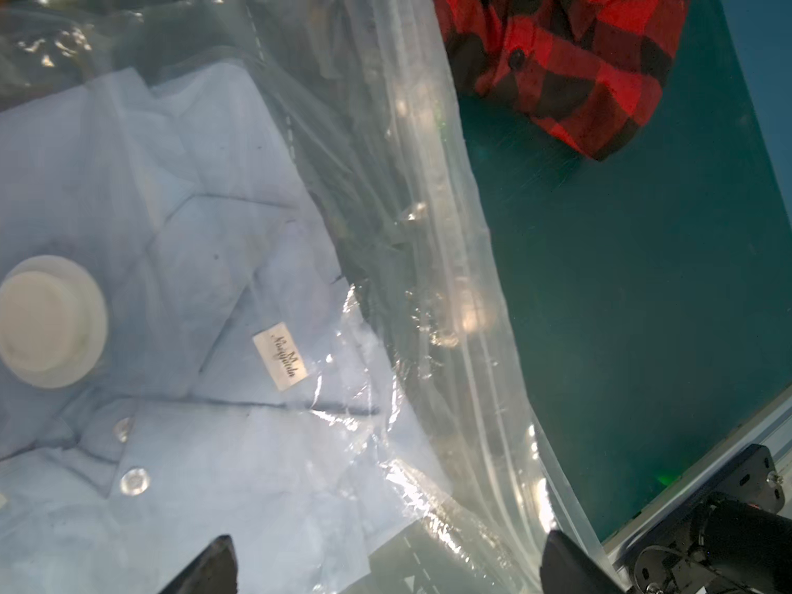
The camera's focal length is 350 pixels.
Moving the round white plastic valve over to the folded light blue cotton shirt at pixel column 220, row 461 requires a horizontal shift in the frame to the right.
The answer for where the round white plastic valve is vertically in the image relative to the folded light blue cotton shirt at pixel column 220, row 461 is up.
